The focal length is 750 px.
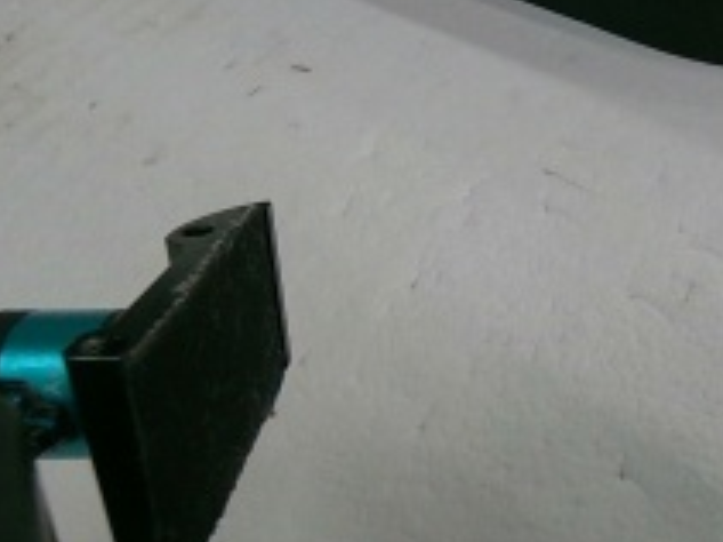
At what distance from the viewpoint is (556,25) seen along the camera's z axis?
0.204m

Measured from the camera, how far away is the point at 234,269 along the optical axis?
9.8cm

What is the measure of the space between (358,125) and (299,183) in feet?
0.076

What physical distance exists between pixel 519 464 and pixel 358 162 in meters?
0.086

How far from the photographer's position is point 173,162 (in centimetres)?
19.4

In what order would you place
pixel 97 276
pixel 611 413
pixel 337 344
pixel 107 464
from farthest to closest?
1. pixel 97 276
2. pixel 337 344
3. pixel 611 413
4. pixel 107 464

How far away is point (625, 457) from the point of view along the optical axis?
125 mm

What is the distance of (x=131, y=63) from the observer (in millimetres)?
225

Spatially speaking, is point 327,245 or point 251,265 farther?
point 327,245

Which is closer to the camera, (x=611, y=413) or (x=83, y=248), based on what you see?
(x=611, y=413)

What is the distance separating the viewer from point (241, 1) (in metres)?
0.235

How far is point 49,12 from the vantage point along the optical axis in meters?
0.250

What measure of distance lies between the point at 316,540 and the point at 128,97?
0.137m

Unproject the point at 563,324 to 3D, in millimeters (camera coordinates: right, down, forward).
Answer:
(40, 11, 144)

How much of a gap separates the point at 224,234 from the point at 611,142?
111 mm

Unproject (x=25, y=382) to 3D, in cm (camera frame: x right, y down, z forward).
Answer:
(-3.3, 1.1, 8.2)

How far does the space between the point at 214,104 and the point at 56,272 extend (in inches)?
2.34

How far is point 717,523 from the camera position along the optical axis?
115mm

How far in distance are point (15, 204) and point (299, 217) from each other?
0.072m

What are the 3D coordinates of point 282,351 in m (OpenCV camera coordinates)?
(-0.011, 0.012, 0.114)

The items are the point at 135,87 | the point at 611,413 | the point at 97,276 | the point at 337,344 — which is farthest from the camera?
the point at 135,87

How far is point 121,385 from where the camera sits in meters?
0.073

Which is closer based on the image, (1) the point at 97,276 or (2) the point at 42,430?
(2) the point at 42,430
